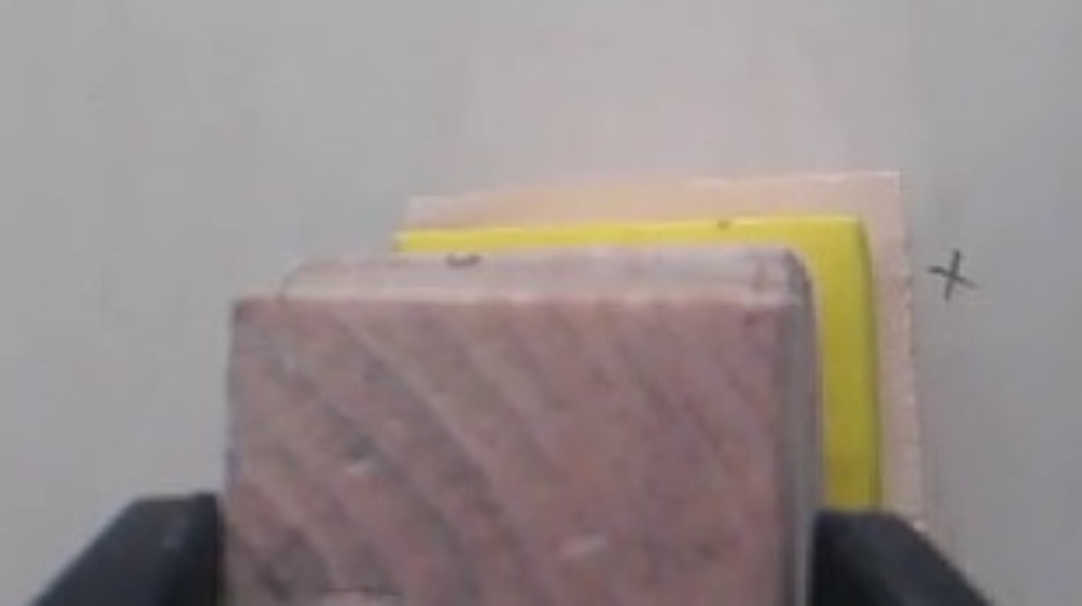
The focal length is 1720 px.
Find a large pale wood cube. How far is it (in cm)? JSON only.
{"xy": [526, 478], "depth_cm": 11.1}
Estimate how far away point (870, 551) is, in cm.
11.4
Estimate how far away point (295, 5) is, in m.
0.371
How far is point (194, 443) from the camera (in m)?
0.364
